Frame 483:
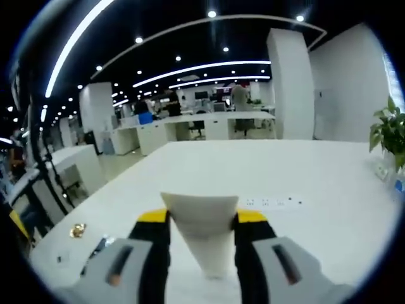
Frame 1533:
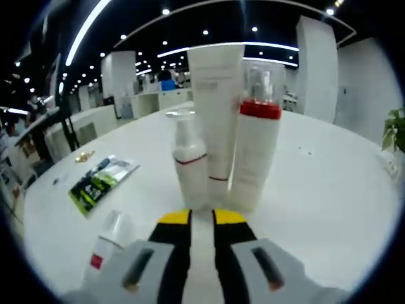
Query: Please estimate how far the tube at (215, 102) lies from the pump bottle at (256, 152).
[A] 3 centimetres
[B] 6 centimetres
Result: B
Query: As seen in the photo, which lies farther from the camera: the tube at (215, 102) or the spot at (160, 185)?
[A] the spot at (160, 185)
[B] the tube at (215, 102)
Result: A
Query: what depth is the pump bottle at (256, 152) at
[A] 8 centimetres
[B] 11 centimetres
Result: B
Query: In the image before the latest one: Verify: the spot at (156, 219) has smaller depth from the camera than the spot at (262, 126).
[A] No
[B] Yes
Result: B
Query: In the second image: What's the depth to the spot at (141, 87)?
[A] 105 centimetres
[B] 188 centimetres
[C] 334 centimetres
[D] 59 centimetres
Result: C
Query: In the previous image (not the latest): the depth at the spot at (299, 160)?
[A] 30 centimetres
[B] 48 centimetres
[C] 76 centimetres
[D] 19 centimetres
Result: B
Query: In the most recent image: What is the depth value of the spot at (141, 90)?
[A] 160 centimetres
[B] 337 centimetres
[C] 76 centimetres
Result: B
